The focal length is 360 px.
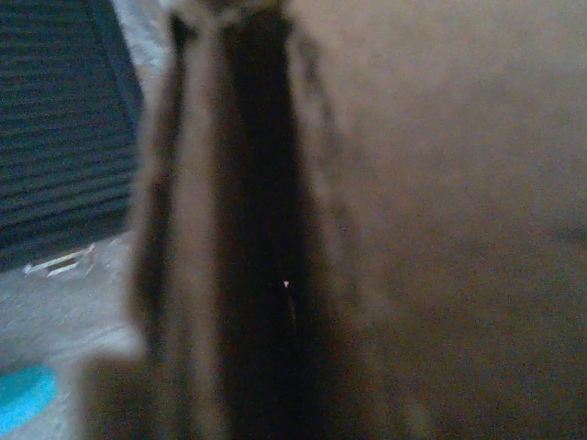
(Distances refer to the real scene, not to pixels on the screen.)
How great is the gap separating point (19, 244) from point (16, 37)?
0.240ft

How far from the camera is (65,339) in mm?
186

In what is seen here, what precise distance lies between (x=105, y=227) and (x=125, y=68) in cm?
6.7

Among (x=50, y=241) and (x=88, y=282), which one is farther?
(x=88, y=282)

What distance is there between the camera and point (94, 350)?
19.4cm

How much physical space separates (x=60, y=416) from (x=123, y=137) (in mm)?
148

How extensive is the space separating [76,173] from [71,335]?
0.100 metres

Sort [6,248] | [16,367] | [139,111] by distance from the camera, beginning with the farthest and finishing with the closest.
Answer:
1. [16,367]
2. [139,111]
3. [6,248]

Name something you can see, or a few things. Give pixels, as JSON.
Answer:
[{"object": "cardboard", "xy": [440, 230]}]

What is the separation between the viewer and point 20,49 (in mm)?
126

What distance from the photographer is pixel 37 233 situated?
12.9 centimetres

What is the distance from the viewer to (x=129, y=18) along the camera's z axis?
214 mm

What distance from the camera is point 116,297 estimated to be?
0.202 m

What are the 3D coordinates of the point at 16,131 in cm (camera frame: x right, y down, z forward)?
(-9.9, -3.1, 12.5)

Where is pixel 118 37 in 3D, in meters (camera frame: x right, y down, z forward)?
(-0.075, -0.077, 0.149)

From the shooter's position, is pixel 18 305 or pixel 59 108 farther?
pixel 18 305

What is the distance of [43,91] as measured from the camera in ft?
0.427

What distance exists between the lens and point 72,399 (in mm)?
186
